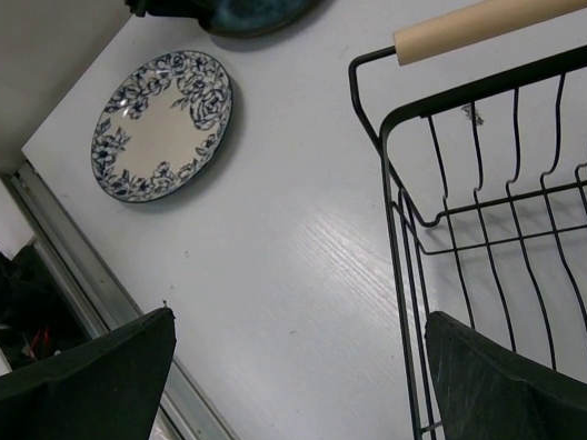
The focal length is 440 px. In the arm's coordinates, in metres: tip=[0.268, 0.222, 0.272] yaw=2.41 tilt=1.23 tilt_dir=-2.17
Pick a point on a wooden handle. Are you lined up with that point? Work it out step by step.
Wooden handle: at (484, 17)
Where the gripper would land if it went straight down: (415, 378)
Error right in the picture ~ 0.077 m
Error up in the picture ~ 0.162 m
Picture right, in the arm's axes = (cos(yaw), sin(yaw)) = (cos(2.41), sin(2.41)) = (-0.744, 0.668)
Picture up, in the arm's axes = (-sin(yaw), cos(yaw)) = (-0.668, -0.744)
Move = error right * picture right + error up * picture up = 0.077 * (-0.744, 0.668) + 0.162 * (-0.668, -0.744) = (-0.166, -0.069) m
Target = tip + move = (0.268, 0.222) + (-0.166, -0.069) = (0.102, 0.153) m
Length of the move = sqrt((-0.166)**2 + (-0.069)**2) = 0.180 m
Lined up (within 0.02 m)? 0.180 >= 0.02, so no
